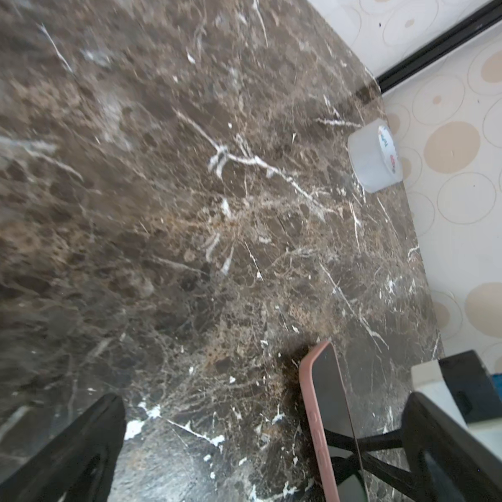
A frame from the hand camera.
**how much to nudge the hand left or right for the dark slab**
0.067 meters to the left

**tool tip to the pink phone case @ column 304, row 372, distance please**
0.139 meters

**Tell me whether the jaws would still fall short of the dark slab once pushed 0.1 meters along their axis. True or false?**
false

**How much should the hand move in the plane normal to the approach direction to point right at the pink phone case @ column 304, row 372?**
0.037 meters to the right, 0.092 meters down

